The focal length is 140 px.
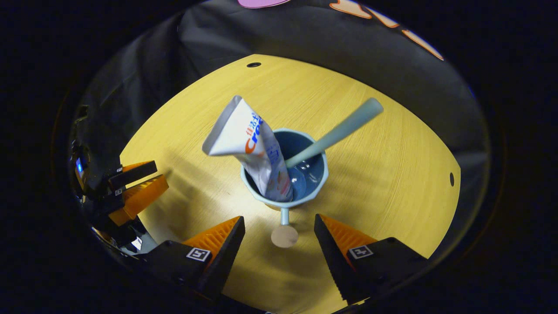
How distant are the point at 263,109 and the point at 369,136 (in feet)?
0.687

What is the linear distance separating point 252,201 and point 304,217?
0.241 feet

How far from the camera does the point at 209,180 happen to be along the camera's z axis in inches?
7.79

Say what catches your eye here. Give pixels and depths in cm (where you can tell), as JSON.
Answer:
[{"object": "round tan knob", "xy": [284, 237]}, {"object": "pale blue cup", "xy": [305, 183]}, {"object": "pale green toothbrush handle", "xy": [340, 131]}, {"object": "wooden desktop", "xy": [383, 165], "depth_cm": 18.7}, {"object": "white toothpaste tube", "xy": [248, 139]}]

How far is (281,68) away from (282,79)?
9.1 centimetres

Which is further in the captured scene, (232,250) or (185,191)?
(185,191)

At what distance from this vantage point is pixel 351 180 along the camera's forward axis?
0.185 meters

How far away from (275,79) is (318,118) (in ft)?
0.612

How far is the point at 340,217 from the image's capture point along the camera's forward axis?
16.3 cm

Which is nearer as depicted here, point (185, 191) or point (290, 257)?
point (290, 257)

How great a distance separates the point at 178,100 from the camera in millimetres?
303

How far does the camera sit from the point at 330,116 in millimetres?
241

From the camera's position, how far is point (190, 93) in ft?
1.022

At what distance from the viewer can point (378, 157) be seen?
196 mm

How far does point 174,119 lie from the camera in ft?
0.868

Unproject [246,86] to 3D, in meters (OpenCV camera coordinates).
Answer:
(-0.083, -0.214, 0.301)

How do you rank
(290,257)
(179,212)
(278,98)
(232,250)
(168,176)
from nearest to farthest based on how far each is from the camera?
1. (232,250)
2. (290,257)
3. (179,212)
4. (168,176)
5. (278,98)

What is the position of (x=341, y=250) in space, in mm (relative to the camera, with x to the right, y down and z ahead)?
(41, 67, 68)
